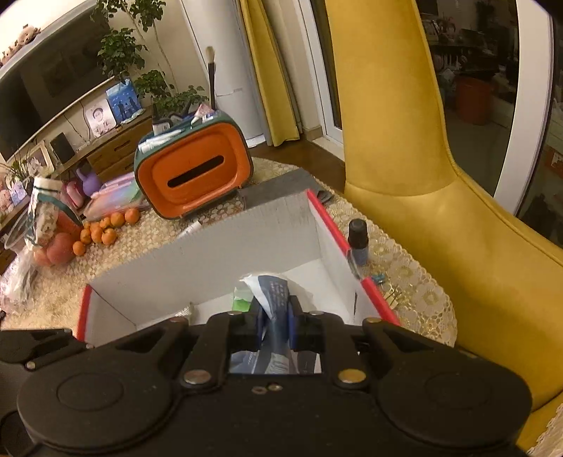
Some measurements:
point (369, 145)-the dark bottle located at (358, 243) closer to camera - the dark bottle located at (358, 243)
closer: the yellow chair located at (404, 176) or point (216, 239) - point (216, 239)
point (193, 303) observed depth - 12.5 in
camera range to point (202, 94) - 57.7 in
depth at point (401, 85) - 10.2 in
